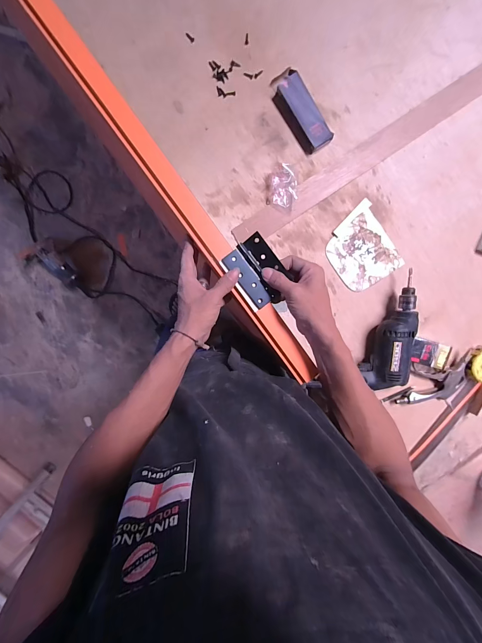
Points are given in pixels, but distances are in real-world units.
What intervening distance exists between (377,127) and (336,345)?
1.570ft

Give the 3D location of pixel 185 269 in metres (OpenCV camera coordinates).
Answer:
(-0.086, -0.080, 0.420)

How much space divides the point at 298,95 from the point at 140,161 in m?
0.346

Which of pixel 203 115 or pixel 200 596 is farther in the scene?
pixel 203 115

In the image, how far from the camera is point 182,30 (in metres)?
0.512

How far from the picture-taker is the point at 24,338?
1.435 m

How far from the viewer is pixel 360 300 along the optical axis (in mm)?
604

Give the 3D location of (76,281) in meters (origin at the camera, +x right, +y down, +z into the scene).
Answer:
(-0.811, -0.196, 1.345)

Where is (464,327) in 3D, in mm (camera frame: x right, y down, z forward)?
(511, 15, 623)

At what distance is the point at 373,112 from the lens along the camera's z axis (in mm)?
557

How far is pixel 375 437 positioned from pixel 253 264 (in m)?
0.312

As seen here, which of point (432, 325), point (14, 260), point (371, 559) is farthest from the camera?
point (14, 260)

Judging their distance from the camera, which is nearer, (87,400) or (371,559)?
(371,559)

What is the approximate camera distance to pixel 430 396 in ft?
2.081

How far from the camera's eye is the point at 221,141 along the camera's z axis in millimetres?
547

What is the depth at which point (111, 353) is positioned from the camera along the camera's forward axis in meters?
1.467

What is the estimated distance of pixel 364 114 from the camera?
557mm

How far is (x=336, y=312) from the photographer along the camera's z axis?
0.607 metres

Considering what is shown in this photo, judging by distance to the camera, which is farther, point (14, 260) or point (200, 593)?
point (14, 260)

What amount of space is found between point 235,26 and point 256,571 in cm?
80.3

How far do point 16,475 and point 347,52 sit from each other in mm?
2270

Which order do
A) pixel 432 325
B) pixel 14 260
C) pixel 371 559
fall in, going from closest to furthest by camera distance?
1. pixel 371 559
2. pixel 432 325
3. pixel 14 260

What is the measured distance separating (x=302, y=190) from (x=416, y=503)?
0.550m
